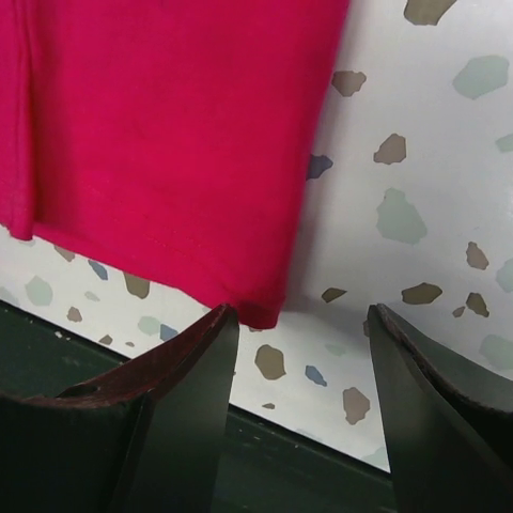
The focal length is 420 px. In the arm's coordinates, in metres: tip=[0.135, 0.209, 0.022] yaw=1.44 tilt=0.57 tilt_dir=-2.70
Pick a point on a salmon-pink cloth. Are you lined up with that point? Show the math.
Salmon-pink cloth: pixel (134, 133)
Where the gripper would land: (315, 294)
Gap right in the picture ≈ -0.066 m
Gap up in the picture ≈ 0.059 m
Picture right, in the arm's axes = (cos(yaw), sin(yaw)) = (cos(1.44), sin(1.44)) = (0.130, 0.991)
Picture up, in the arm's axes = (-sin(yaw), cos(yaw)) = (-0.991, 0.130)
Move = gap right × picture right + gap up × picture up = -0.066 × (0.130, 0.991) + 0.059 × (-0.991, 0.130) = (-0.067, -0.058) m
New position = tip + move = (0.135, 0.209) + (-0.067, -0.058) = (0.068, 0.151) m
Distance to move = √((-0.067)² + (-0.058)²) = 0.089 m
Lined up (within 0.02 m)? 0.089 ≥ 0.02, so no
